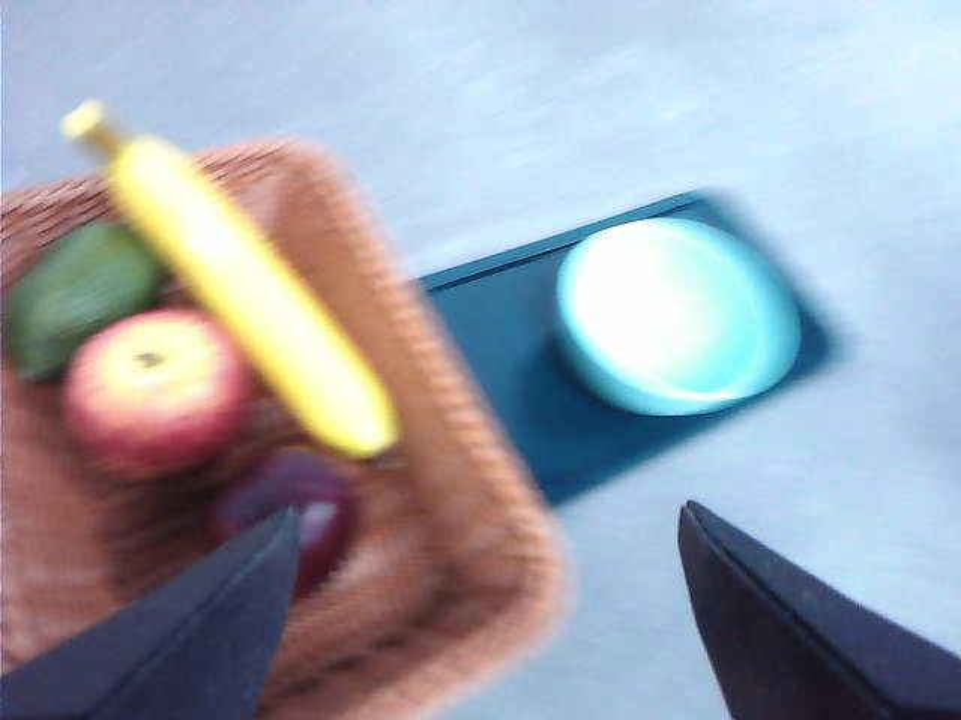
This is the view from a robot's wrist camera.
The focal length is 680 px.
### gap between jaw tips and the green fruit at (x=77, y=291)?
26.9 cm.

### Lateral shift needed to align the end effector with the banana at (x=247, y=291)?
Left 12.0 cm.

### how far to the red-orange fruit at (x=149, y=392) from the fingertips
20.4 cm.

### Determine the axial distance between the fingertips and the banana at (x=247, y=291).
21.8 cm.

### How far should the end effector advance along its axis to be level with the wicker basket at (x=481, y=494)?
15.7 cm.

